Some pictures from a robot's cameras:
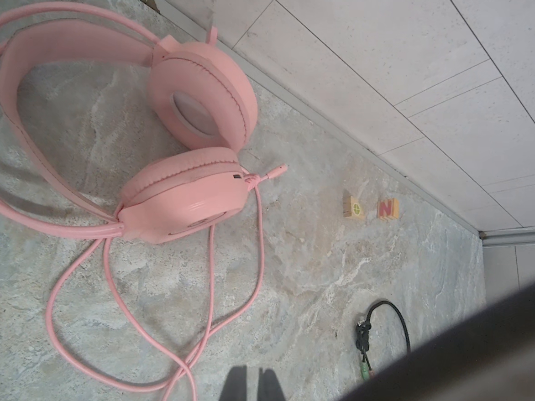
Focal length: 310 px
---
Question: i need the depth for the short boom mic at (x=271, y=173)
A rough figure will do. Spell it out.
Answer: Three hundred seventy-three millimetres.

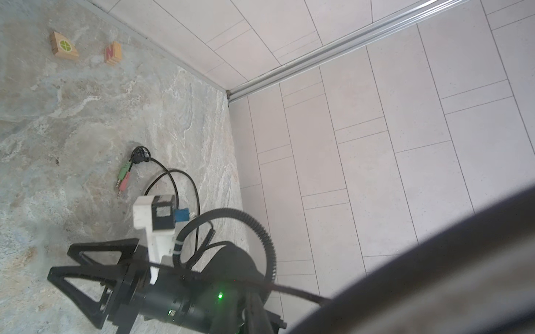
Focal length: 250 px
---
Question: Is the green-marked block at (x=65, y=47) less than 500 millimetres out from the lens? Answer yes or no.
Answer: Yes.

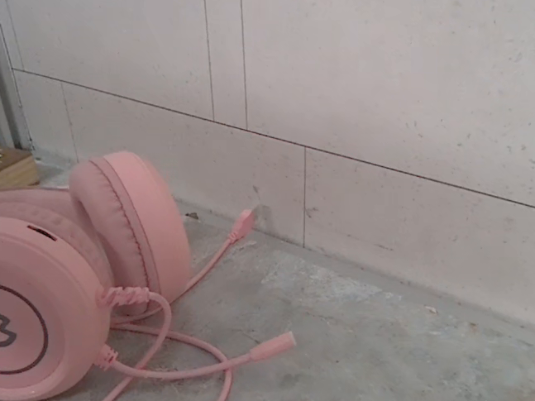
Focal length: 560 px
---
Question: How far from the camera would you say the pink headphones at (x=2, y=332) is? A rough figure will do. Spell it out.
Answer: Three hundred two millimetres.

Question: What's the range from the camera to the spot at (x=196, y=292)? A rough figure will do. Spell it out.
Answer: Four hundred twelve millimetres.

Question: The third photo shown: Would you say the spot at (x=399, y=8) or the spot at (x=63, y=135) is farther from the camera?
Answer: The spot at (x=63, y=135).

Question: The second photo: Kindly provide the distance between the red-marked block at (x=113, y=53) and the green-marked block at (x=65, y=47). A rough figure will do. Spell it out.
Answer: Seventy-eight millimetres.

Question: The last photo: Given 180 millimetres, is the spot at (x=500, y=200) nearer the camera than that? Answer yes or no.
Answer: No.

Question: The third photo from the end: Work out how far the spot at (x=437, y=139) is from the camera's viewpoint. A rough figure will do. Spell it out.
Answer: Five hundred thirty-seven millimetres.

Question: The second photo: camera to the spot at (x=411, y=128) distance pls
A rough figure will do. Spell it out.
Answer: Six hundred seventy-eight millimetres.

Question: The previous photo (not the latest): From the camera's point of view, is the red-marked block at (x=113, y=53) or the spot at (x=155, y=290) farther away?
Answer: The red-marked block at (x=113, y=53).

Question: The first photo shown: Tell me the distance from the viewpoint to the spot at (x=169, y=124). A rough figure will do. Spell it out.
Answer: Three hundred four millimetres.

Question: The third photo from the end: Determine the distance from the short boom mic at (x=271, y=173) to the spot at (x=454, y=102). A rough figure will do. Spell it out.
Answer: Two hundred ninety-one millimetres.

